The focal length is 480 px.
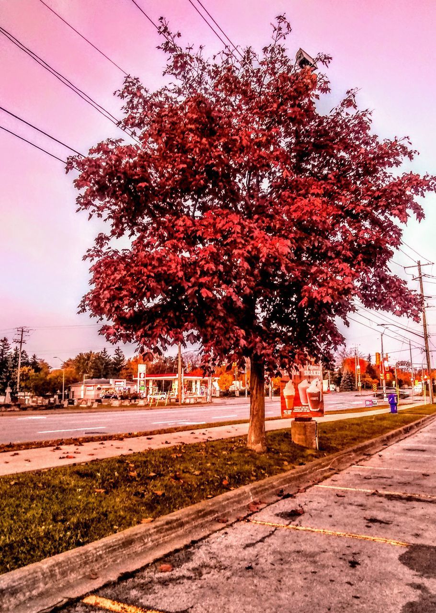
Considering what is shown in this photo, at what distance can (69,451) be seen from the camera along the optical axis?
32.0 feet

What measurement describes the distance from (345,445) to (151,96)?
9395 millimetres

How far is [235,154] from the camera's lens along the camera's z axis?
313 inches

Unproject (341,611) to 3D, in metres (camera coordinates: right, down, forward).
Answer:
(0.88, 2.16, 3.37)

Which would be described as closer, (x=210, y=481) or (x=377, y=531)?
(x=377, y=531)

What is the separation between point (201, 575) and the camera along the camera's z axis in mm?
4059

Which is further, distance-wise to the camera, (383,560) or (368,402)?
(368,402)

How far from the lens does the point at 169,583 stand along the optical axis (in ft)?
12.8

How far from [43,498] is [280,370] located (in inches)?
211

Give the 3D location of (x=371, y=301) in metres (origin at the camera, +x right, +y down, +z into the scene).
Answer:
(3.08, -0.09, 9.53)

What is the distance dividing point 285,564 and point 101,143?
6.82 m

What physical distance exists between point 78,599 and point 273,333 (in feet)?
19.3

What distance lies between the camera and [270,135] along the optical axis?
8281 millimetres

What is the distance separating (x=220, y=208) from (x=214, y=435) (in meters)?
7.36

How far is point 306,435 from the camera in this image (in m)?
11.2

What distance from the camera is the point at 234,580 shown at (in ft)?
12.9

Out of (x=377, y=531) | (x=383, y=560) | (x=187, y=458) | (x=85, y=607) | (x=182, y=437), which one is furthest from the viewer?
(x=182, y=437)

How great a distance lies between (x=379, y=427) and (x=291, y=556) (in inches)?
580

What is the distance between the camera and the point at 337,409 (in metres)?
36.0

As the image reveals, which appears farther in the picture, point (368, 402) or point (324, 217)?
point (368, 402)

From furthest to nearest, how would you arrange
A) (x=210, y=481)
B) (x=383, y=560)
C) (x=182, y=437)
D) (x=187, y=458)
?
(x=182, y=437) → (x=187, y=458) → (x=210, y=481) → (x=383, y=560)

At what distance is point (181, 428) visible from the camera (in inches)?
621

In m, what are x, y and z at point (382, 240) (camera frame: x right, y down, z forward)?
(2.87, -1.15, 8.30)
